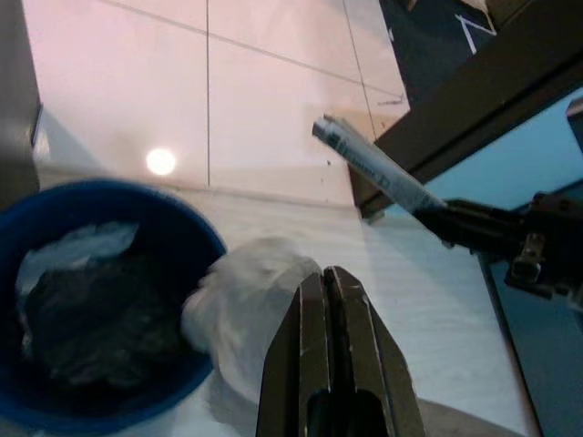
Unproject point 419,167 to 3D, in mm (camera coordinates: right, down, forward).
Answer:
(313, -121, 917)

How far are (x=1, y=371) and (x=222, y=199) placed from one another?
0.540 metres

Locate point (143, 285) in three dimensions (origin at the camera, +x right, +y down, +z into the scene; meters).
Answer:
(-0.232, 0.106, 0.568)

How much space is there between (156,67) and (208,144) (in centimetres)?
24.7

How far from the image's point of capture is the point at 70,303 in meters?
0.463

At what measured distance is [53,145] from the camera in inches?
29.01

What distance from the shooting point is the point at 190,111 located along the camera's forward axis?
93.7cm

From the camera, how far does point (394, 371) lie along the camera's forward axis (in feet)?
0.235

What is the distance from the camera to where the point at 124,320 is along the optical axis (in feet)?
1.797

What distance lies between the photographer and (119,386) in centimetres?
54.1

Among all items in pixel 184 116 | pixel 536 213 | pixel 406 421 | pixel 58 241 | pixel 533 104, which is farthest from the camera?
pixel 184 116

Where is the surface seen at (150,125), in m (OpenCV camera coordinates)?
(-0.335, -0.215, 0.865)

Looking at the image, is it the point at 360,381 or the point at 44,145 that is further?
the point at 44,145

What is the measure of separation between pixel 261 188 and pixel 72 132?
0.431 m

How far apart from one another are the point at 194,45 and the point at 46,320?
0.858m

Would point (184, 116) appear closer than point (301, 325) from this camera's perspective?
No

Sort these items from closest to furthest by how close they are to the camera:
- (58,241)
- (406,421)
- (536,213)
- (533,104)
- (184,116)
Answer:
(406,421) → (536,213) → (58,241) → (533,104) → (184,116)

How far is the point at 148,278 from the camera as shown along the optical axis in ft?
1.901

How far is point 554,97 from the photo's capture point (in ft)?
2.243

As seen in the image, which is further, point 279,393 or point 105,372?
point 105,372

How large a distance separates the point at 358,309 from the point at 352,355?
0.046 feet

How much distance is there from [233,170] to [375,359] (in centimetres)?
87.5

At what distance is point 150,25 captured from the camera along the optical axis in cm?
100.0
